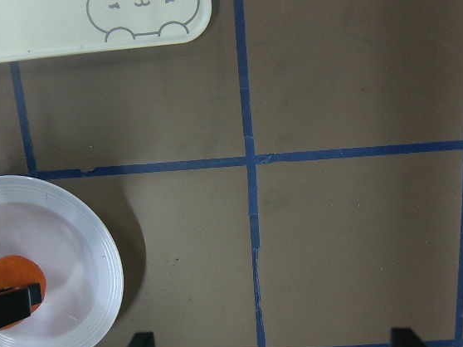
fingertips to the plate @ <26, 217>, forward component along the gripper's pointing direction only?
1) 275mm
2) 189mm
Answer:
1
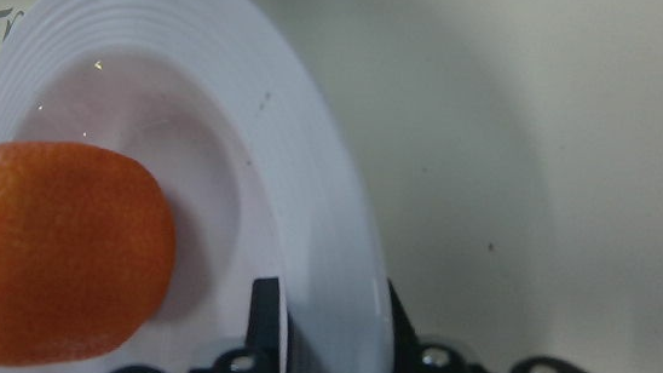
fingertips to the plate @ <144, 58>, forward component along the gripper's pointing direction only?
1) 25mm
2) 36mm
Answer:
1
